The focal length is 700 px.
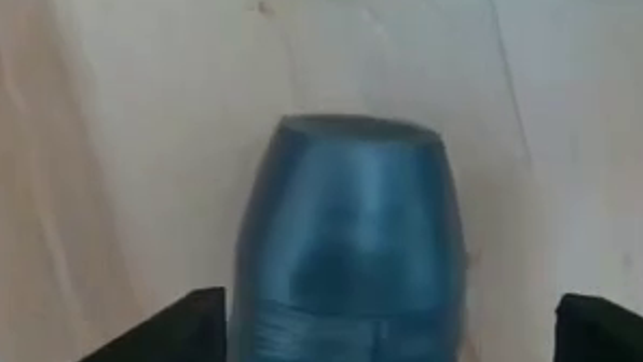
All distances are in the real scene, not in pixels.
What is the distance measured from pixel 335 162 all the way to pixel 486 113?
0.172 ft

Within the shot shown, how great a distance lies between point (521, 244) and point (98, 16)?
0.364 feet

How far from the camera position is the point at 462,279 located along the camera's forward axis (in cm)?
14.3

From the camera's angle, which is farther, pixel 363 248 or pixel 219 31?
pixel 219 31

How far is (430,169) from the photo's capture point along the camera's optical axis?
0.131 meters

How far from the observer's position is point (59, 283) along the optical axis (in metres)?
0.163

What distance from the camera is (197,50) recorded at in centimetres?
15.8

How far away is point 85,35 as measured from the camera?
156 mm

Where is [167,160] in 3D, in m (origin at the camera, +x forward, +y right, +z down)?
(0.161, -0.035, -0.005)

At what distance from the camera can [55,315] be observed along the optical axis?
16.4cm

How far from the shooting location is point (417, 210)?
0.129 meters

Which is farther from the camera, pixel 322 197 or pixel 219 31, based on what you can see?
pixel 219 31

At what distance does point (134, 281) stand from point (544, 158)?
101 millimetres

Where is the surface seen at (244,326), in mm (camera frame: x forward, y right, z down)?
(130, -14, 27)

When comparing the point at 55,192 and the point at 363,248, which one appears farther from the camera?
the point at 55,192

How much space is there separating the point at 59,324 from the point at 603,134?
0.446 ft

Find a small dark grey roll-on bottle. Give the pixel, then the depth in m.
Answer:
[346,322], 0.125 m

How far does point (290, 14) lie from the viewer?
15.8 centimetres
